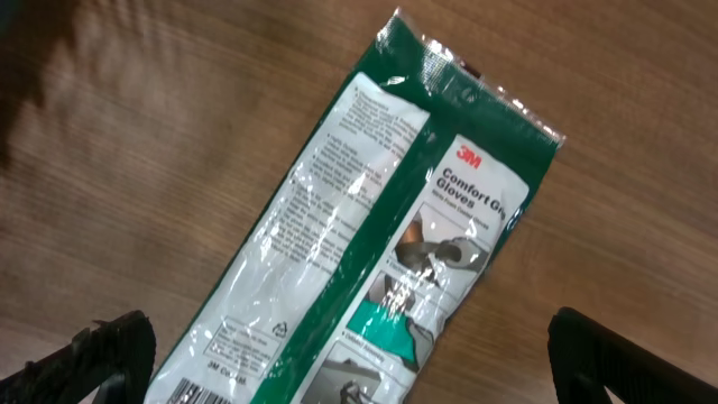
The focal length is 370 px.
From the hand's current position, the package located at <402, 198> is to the right.
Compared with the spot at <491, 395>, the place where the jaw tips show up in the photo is higher.
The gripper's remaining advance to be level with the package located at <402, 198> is 5.1 inches.
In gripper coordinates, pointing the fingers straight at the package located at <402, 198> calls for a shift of 1.0 inches right and 0.9 inches down.
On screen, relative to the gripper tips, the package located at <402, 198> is higher.
